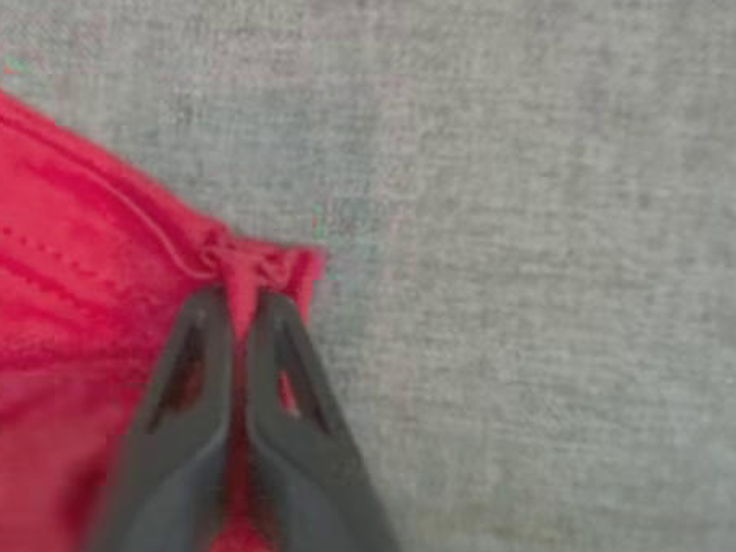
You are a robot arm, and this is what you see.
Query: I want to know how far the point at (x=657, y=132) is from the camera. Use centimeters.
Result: around 10.8 cm
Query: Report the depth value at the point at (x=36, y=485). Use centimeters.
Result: around 9.5 cm
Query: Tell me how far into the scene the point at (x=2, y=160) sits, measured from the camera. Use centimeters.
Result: around 9.5 cm
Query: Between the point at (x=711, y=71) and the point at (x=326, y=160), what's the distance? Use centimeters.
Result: around 5.0 cm
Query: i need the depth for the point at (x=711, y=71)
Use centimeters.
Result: around 10.9 cm
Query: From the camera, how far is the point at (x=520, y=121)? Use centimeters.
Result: around 10.5 cm
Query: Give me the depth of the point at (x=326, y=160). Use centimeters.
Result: around 10.2 cm
